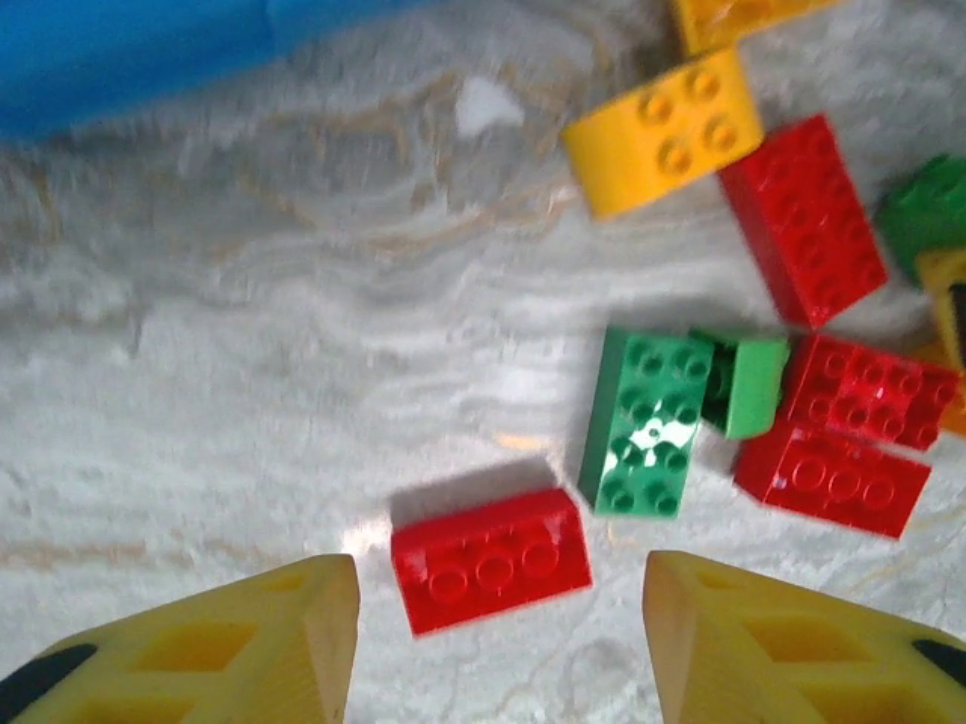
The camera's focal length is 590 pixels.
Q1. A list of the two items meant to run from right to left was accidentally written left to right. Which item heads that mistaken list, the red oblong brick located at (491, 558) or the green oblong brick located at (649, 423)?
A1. The red oblong brick.

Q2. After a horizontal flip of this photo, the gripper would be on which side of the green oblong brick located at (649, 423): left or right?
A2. Right.

